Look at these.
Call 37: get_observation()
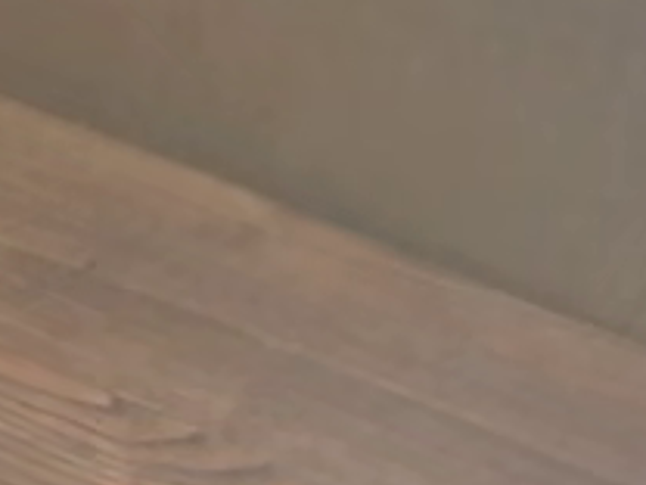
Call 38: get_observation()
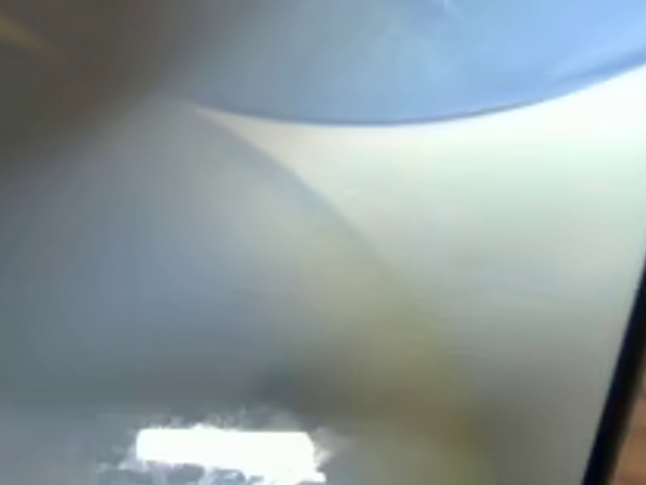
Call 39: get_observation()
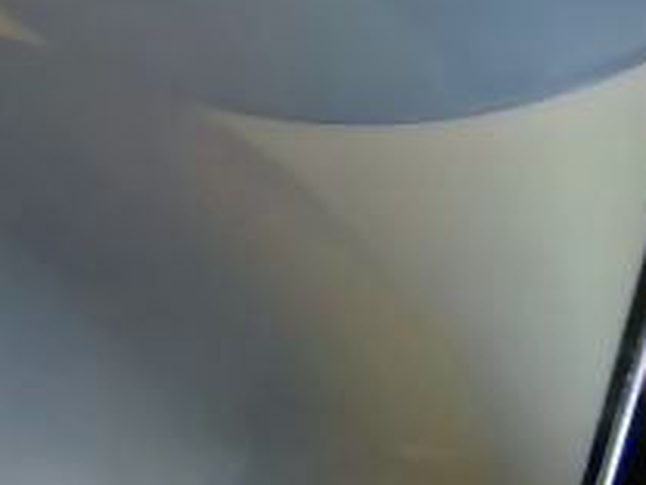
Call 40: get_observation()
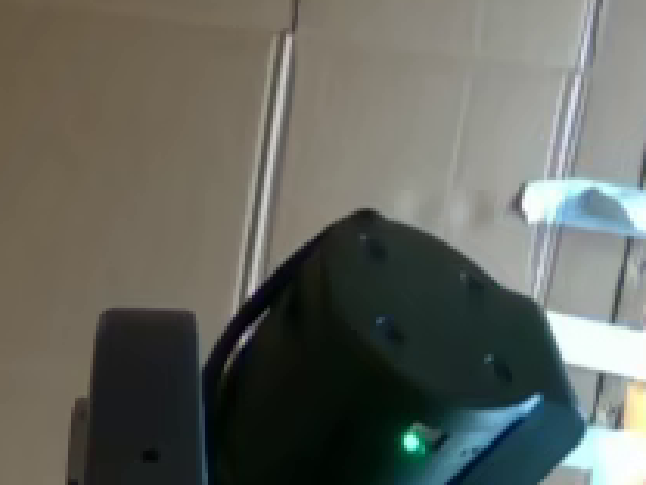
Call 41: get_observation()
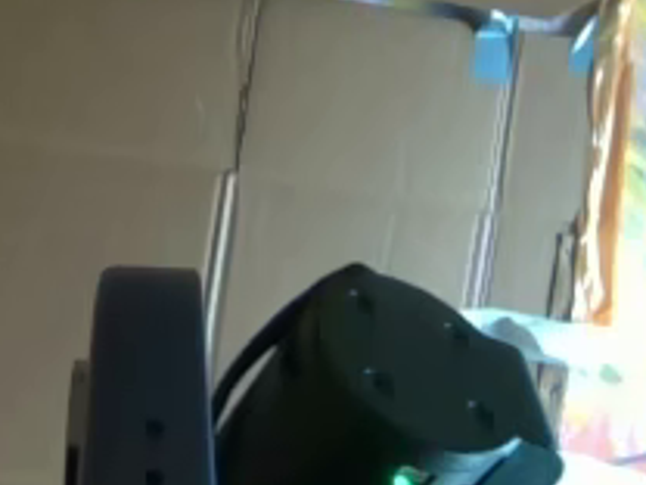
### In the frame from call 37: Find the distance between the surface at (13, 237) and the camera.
472 millimetres

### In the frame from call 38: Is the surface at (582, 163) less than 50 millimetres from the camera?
no

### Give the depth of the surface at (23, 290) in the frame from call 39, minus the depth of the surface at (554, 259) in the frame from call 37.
-571 millimetres

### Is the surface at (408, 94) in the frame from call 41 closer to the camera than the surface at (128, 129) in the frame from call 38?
no

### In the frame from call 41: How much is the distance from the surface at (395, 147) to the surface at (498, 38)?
175 millimetres

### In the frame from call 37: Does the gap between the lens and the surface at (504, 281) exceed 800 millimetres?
no

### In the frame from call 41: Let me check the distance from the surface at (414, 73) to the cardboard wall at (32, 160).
451 millimetres

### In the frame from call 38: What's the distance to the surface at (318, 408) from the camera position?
75 millimetres

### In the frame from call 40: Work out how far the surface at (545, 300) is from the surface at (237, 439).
945 millimetres

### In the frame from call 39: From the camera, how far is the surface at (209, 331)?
71 millimetres

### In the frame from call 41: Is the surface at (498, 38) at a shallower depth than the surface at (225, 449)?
no

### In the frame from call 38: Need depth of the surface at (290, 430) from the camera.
75 millimetres

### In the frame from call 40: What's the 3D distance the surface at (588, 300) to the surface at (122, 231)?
506 millimetres

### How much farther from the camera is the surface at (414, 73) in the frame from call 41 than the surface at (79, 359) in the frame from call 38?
1148 millimetres

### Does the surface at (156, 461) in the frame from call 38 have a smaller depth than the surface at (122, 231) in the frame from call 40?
yes

